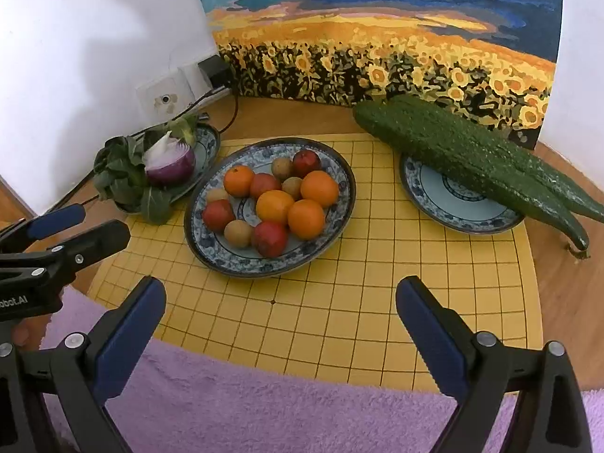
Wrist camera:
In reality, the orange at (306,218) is 1.3 in wide.
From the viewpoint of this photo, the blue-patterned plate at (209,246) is 10.7 in away.
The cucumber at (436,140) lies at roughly 9.3 in from the camera.
